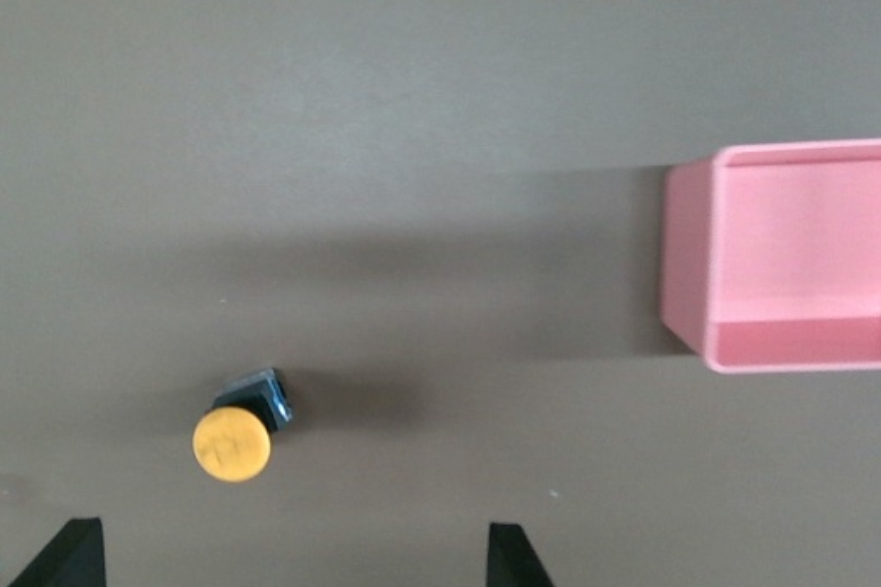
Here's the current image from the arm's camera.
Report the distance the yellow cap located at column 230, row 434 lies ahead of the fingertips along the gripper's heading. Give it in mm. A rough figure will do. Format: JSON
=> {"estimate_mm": 160}
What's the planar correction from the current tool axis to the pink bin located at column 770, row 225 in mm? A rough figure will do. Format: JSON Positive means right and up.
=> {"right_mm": 257, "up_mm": 80}
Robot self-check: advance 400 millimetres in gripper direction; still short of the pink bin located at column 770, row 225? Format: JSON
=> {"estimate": false}
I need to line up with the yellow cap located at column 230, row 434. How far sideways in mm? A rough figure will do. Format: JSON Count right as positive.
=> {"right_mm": -45}
